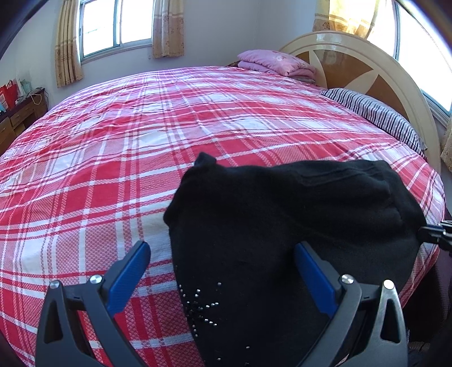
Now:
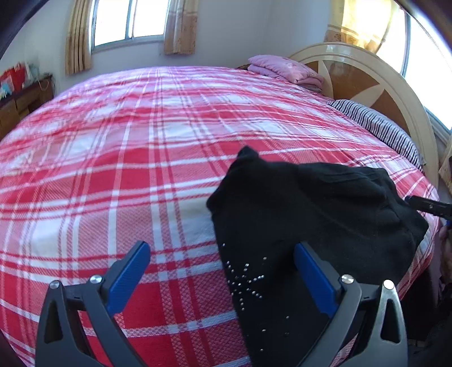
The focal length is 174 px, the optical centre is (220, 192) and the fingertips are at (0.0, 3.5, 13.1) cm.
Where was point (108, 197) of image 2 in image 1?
[80, 216]
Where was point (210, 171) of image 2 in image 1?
[178, 181]
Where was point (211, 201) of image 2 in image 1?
[167, 216]
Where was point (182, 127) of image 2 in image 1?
[157, 134]
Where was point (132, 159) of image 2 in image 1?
[104, 175]
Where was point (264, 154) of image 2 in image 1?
[240, 155]
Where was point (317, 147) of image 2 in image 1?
[305, 141]
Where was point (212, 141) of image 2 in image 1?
[185, 147]
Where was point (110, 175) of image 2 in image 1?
[83, 193]
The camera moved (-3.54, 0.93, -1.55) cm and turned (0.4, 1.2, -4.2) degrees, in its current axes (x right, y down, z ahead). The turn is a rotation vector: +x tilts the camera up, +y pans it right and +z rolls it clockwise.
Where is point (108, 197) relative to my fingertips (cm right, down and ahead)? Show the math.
Match in image 1: (80, 216)
Lens distortion: too large to triangulate
Depth by eye ≈ 14.4 cm
Right of the camera ≈ -10.9 cm
Down from the camera ≈ 0.5 cm
From the fingertips = (right, down, depth) - fingertips = (-10.9, 0.5, 14.4) - (0.0, 3.5, 13.1) = (-10.9, -3.0, 1.3) cm
Between the fingers? no
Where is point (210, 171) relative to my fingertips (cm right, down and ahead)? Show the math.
Match in image 1: (178, 181)
Lens distortion: small
With the camera's turn undone = (178, 181) rotated by (-0.4, -1.2, 4.2) degrees = (175, 179)
Disparity in x = 175 - 210 = -35 px
Pixels from centre = 175 - 220 = -45 px
Depth = (focal length · move right - pixels from centre · move ahead) / disparity = (174 · (-3.54) - (-45) · (-1.55)) / (-35) = (-615.96 - 69.75) / (-35) = -685.71 / (-35) = 19.6 cm
Right of the camera = (x - centre x) · depth / focal length = (210 - 220) · 19.6 / 174 = -1.1 cm
Down from the camera = (y - centre y) · depth / focal length = (171 - 192) · 19.6 / 174 = -2.4 cm
From the fingertips = (right, down, depth) - fingertips = (-1.1, -2.4, 19.6) - (0.0, 3.5, 13.1) = (-1.1, -5.9, 6.5) cm
Between the fingers? no
